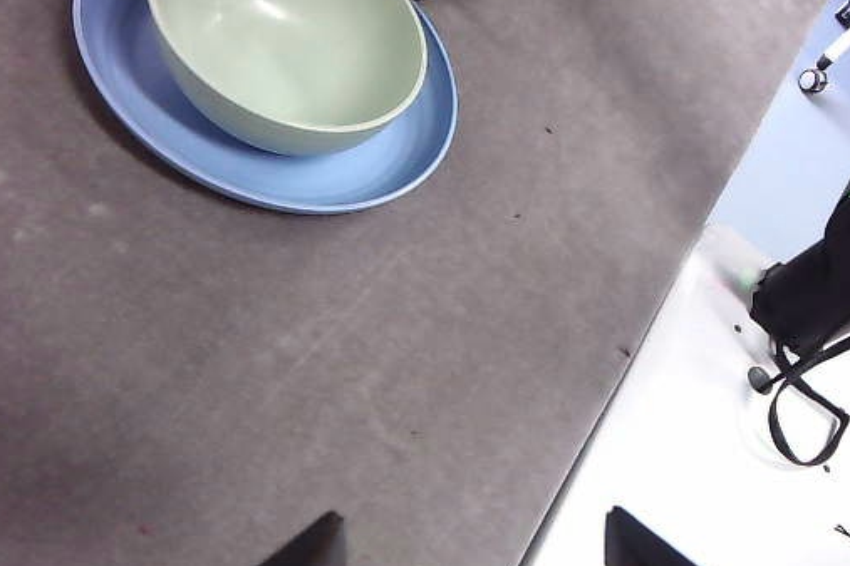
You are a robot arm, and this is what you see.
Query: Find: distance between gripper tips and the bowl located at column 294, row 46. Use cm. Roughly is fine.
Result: 39
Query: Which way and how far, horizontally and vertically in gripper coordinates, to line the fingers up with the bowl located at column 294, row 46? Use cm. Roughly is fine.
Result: left: 11 and up: 8
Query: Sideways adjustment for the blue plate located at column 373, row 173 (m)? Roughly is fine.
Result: left: 0.06
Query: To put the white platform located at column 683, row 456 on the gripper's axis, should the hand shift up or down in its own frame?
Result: down
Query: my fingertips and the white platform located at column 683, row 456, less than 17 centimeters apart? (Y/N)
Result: N
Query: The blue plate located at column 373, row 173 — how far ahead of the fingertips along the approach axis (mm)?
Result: 327
